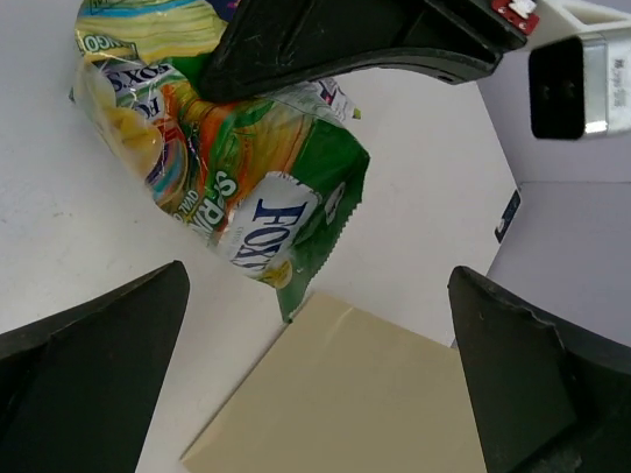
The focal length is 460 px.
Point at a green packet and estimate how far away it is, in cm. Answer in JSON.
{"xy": [261, 174], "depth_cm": 17.9}
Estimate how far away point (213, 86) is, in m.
0.186
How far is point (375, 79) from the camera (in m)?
0.559
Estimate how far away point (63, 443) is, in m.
0.083
